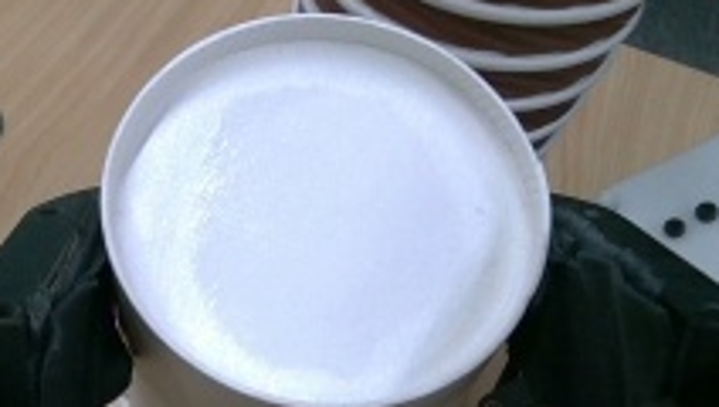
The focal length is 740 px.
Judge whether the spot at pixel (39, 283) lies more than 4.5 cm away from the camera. Yes.
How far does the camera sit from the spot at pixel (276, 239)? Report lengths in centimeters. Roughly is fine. 8 cm or so.
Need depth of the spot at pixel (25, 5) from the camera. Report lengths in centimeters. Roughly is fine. Roughly 43 cm.
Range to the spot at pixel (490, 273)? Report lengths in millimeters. The depth is 85 mm.
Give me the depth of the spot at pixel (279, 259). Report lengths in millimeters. The camera is 83 mm from the spot at pixel (279, 259).
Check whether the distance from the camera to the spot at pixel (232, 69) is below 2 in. No.
